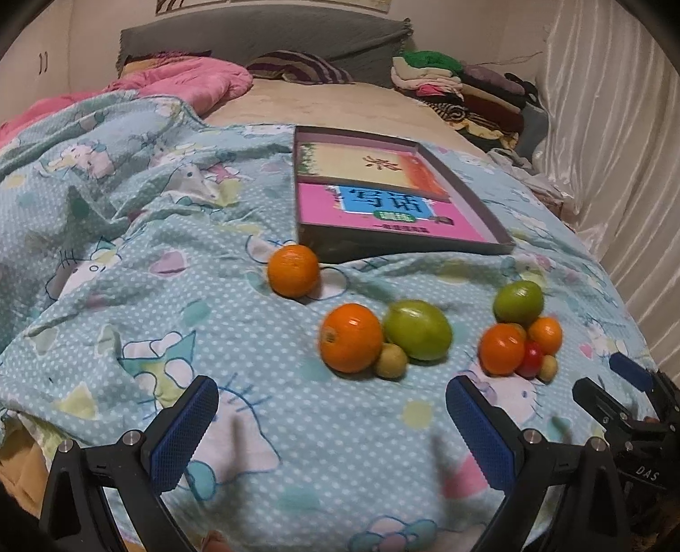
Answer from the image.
Operator: Estimate depth: the blue cartoon-print blanket at pixel (202, 308). Report lengths in inches. No need to be exact.
Robot: 6 inches.
Operator: Estimate, in the real 3D scene, the distance from the small tan fruit at pixel (391, 360) to the shallow grey tray at pixel (395, 243). Report lengths in inches. No need to be exact.
Robot: 4 inches.
Operator: Estimate how far from the lens the lone orange at pixel (293, 270) is. Report lengths in inches. No need to be exact.
Robot: 7 inches.
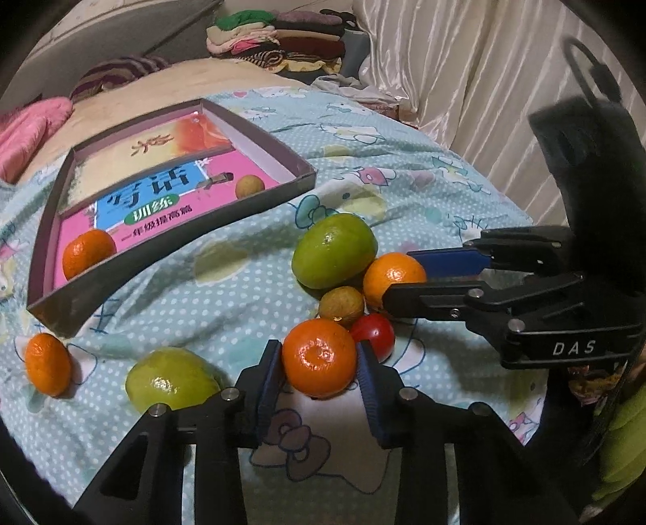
Operator: Estimate depth: pixel (371, 108). Report lengths in inches. No need to be exact.
Robot: 43 inches.
Operator: Estimate, in the real 3D scene, the distance from the small yellow fruit at pixel (249, 186) to the large green fruit at pixel (334, 250). Report lengths in inches. No need to be exact.
Robot: 3 inches.
Operator: Estimate how far from the lens the shallow box at pixel (283, 198) is. Report lengths in inches. No need to be exact.
Robot: 6 inches.
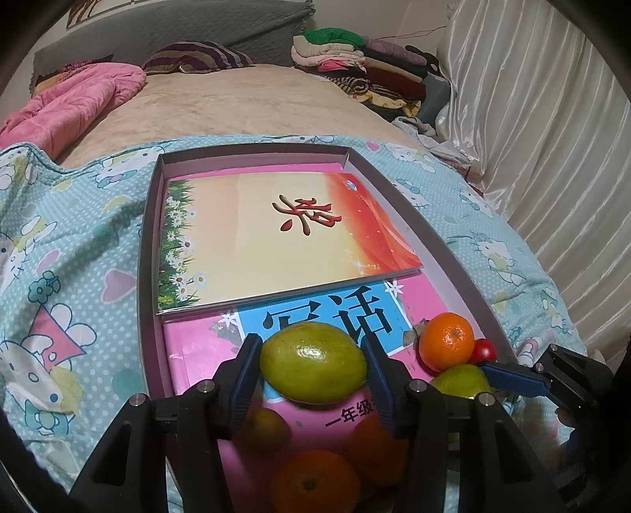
Operator: Estimate depth: the dark-rimmed tray at pixel (145, 257). Report lengths in inches. No need to be exact.
Robot: 5 inches.
Operator: Estimate, in the real 3D scene, the distance from the dark-rimmed tray at pixel (145, 257) to pixel (457, 95). Report lengths in inches. No need to be exact.
Robot: 75 inches.
Operator: Estimate how far from the lens pixel (321, 446) is. Report lengths in inches. No need to be exact.
Robot: 4 inches.
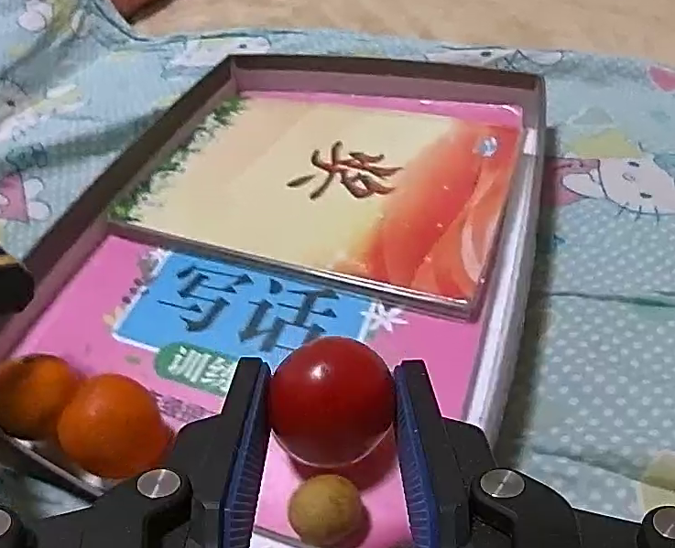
Operator: Estimate depth: the red fruit at pixel (332, 398). Report lengths in inches. No need to be exact.
Robot: 4 inches.
Operator: Estimate, in the real 3D scene, the distance from the red fruit at pixel (332, 398) to pixel (425, 468). Report lengths in inches. No need to be exact.
Robot: 1 inch.
Operator: Estimate how far from the lens pixel (418, 260) is. Report lengths in inches. No need to be exact.
Robot: 10 inches.
